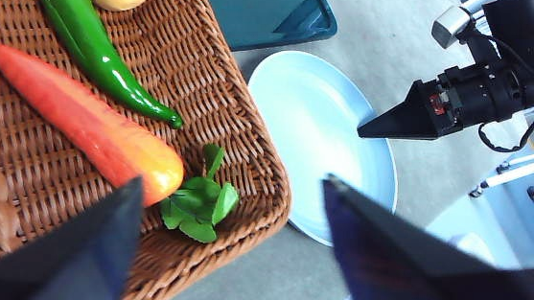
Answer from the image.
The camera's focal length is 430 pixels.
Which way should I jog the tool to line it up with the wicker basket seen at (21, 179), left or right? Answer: left
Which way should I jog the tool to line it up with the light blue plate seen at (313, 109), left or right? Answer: right
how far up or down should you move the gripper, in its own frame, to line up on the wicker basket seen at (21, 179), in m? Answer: down by 0.061 m
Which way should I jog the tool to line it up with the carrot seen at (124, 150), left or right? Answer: left
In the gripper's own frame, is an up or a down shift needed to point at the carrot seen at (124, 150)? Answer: down
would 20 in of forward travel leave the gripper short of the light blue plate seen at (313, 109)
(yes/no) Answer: no
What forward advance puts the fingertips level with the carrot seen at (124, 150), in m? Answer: 0.121 m
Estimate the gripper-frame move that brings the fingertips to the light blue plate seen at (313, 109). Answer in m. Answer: right by 0.084 m, down by 0.099 m, forward by 0.315 m
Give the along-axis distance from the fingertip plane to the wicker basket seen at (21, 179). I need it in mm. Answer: 108 mm
